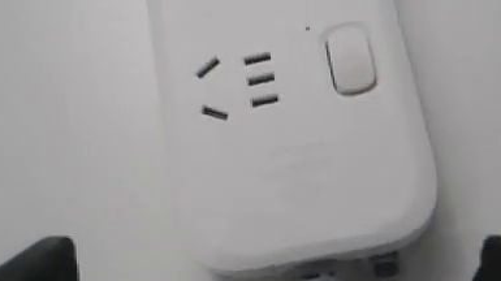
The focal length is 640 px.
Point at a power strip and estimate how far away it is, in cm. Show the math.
Pixel: (302, 156)
Edge pixels: (157, 70), (401, 31)
Span in pixels = √((401 − 157)² + (70 − 31)²) = 247 px
Actual span ≈ 6.8 cm
Depth = focal length × actual span ÷ span in pixels = 640 × 6.8 ÷ 247 = 17.6 cm
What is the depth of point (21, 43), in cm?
24.0
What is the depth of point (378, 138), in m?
0.16
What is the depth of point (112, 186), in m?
0.22
